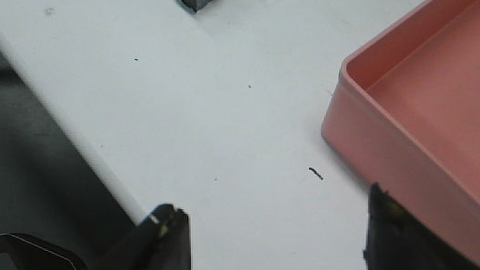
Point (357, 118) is 72 mm above the work surface.
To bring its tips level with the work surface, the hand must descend 239 mm.
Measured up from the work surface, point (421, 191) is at 60 mm.
